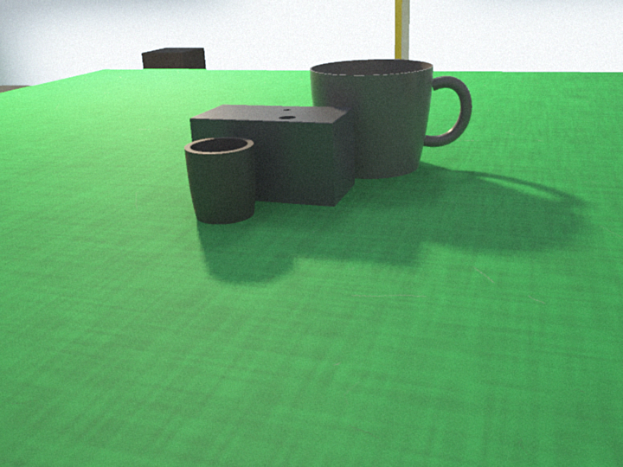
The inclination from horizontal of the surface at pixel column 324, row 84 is 89 deg.
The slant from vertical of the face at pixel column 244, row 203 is 6 deg.
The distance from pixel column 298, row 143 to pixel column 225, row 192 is 6.5cm.
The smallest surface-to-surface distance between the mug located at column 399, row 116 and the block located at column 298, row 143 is 0.6cm.
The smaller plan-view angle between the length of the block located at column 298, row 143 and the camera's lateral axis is 19 deg.
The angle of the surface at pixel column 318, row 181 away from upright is 0 deg.
